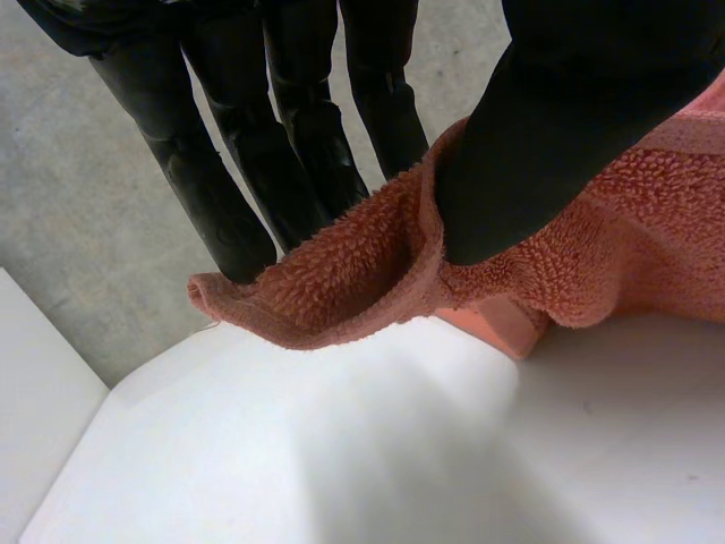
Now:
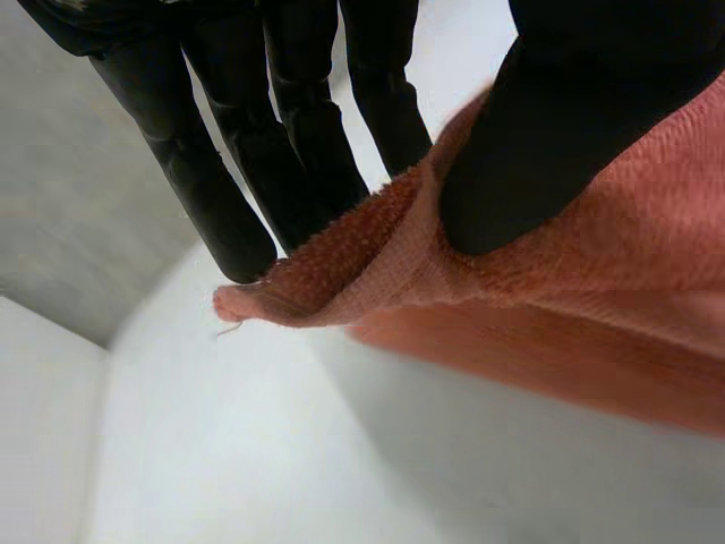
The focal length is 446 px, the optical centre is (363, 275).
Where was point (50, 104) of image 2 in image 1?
[145, 172]
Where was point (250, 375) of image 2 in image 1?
[205, 460]
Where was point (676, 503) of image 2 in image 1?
out of view
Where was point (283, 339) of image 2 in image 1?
[246, 435]
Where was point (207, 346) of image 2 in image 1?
[186, 417]
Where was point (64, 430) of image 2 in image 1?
[34, 456]
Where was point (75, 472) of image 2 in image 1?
[23, 502]
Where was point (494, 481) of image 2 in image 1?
out of view
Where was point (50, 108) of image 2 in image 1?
[144, 174]
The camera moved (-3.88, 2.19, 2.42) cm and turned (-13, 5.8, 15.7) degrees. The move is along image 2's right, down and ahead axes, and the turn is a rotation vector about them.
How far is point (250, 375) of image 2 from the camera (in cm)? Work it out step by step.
Same point in image 1: (205, 460)
Lens distortion: small
Without the rotation = (205, 460) rotated by (13, -5.8, -15.7) degrees = (208, 395)
Disparity in x = 208 - 250 = -42 px
Pixels from centre = 208 - 363 = -155 px
Depth = (focal length * move right - pixels from centre * move ahead) / disparity = (446 * (-3.88) - (-155) * 2.42) / (-42) = (-1730.48 - (-375.1)) / (-42) = -1355.38 / (-42) = 32.3 cm
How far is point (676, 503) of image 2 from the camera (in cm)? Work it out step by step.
Same point in image 1: out of view, so can't triangulate
Depth ≈ 12.3 cm
